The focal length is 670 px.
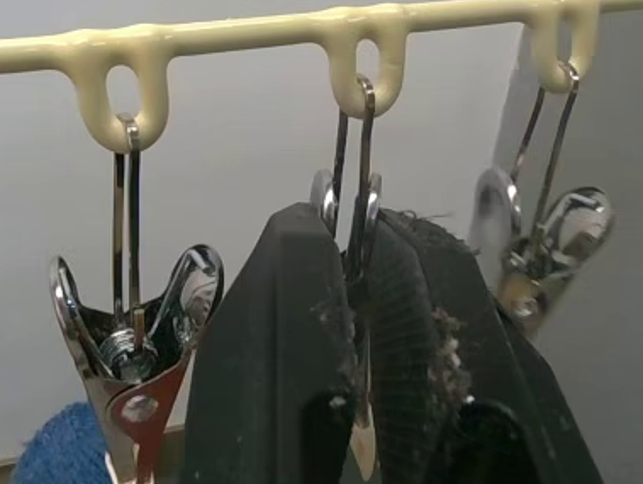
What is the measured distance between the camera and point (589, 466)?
6.5cm

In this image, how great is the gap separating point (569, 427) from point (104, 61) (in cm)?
8.4

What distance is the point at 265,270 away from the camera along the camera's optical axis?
8.0 centimetres

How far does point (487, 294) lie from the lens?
7.6 centimetres

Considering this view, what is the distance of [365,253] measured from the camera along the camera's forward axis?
0.096 m

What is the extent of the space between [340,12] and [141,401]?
0.285ft

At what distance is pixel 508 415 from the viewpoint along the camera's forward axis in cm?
6.5

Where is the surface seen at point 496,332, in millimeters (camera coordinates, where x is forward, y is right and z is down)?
(71, 18, 9)

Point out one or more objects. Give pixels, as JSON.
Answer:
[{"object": "end clip", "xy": [136, 362]}]

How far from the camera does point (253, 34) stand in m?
0.114

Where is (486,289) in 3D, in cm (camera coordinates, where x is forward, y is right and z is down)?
(7.7, 1.9, 0.5)

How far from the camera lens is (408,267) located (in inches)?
3.17

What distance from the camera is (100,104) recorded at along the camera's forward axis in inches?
4.25
